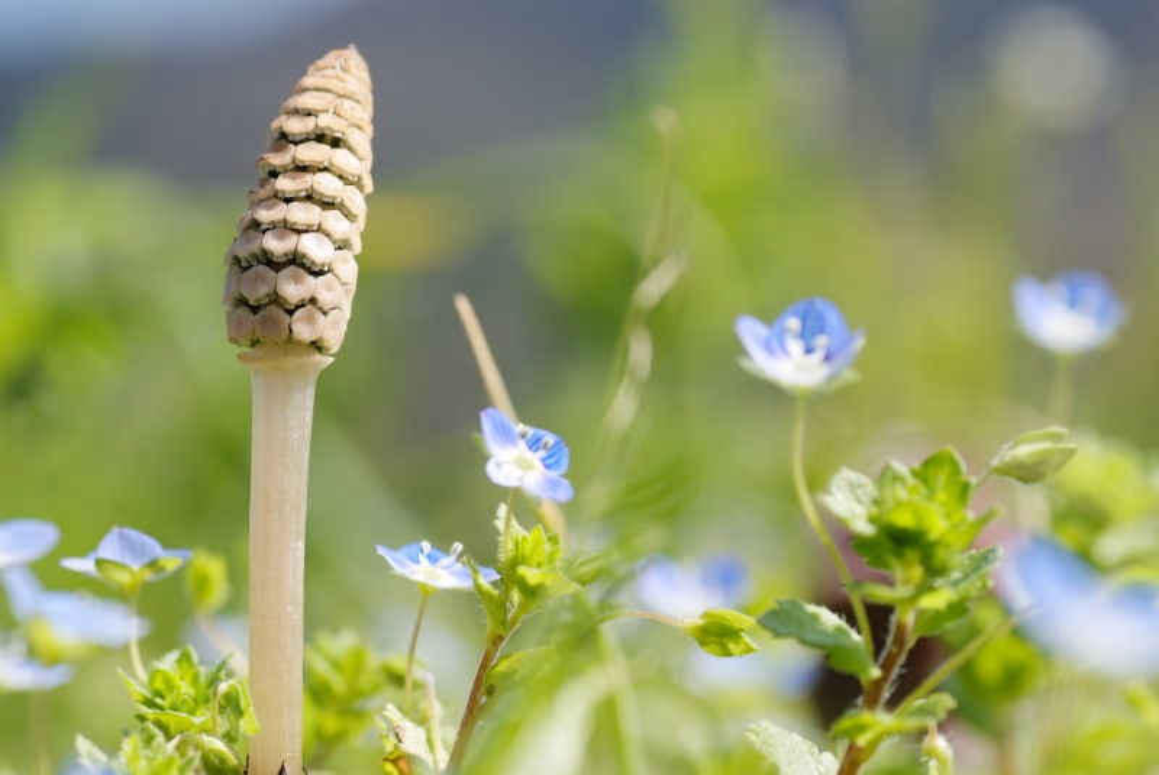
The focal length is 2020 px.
Query: How far off is the green leaf at [822, 635] from the green stem at [819, 523]? Measure in cm.
Result: 1.2 centimetres
Query: Actual length of the out-of-focus flower at [128, 559], please. Measure in cm.
Result: 1.1 centimetres
Query: Taking depth into account, what's the distance between the out-of-focus flower at [128, 559] and the horsetail cone at [306, 215]? Measure in cm.
Result: 3.8 centimetres
Query: What is the true length of the green stem at [819, 523], not its size in pixels? Measure in cm.
Result: 2.3 centimetres
Query: What's the overall length of the horsetail cone at [306, 215]? Measure in cm.
Result: 2.3 centimetres
